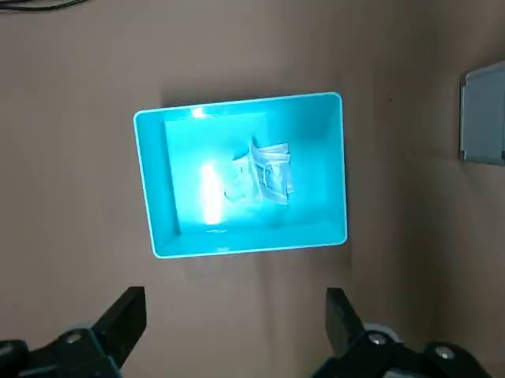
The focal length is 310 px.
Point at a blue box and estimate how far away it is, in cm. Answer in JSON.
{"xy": [188, 145], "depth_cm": 57.9}
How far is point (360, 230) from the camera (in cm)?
59.8
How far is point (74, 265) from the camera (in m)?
0.622
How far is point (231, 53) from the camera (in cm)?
55.1
